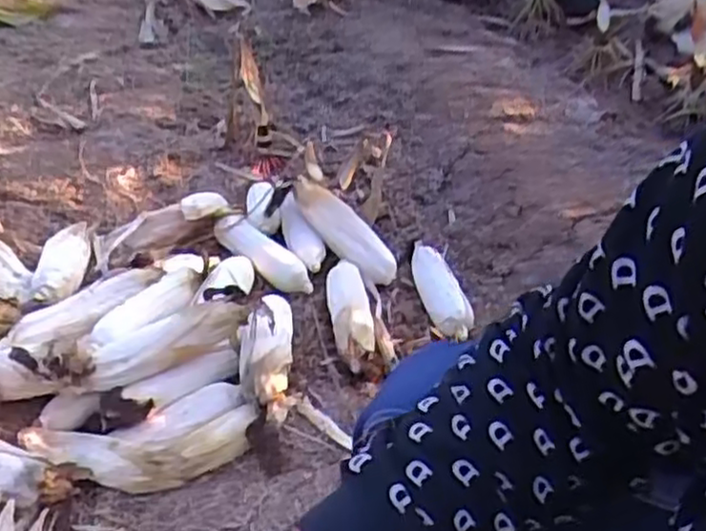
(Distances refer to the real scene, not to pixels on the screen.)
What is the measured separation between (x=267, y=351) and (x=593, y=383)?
0.71 metres

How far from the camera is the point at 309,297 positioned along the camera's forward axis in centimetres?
123.1

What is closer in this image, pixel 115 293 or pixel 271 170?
pixel 115 293

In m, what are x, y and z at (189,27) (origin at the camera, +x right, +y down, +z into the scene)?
(-0.498, -0.724, 2.273)

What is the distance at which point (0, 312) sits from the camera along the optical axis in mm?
1040

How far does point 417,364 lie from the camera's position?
0.52 metres

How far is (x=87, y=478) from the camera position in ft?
3.15

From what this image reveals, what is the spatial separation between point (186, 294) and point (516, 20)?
52.16 inches

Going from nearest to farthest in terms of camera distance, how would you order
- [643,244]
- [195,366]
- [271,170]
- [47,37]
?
1. [643,244]
2. [195,366]
3. [271,170]
4. [47,37]

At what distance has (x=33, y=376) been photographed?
979mm

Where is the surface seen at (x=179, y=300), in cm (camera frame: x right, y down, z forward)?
(-26.5, 5.3, 114.3)

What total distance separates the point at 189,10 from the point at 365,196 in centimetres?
125.0

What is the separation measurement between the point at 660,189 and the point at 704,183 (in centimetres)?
3.2

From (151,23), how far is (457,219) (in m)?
1.38

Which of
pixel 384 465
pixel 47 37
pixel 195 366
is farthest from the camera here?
pixel 47 37

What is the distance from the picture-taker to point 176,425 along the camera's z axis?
1.01 m

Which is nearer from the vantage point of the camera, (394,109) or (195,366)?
(195,366)

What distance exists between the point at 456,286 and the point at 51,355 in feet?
2.05

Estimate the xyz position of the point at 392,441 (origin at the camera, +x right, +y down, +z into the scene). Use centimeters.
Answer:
(2.2, 9.7, 41.4)

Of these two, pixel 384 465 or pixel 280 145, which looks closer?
pixel 384 465

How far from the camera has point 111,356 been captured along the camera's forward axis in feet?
3.31

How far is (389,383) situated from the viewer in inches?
20.75

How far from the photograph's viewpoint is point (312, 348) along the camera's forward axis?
3.730 ft
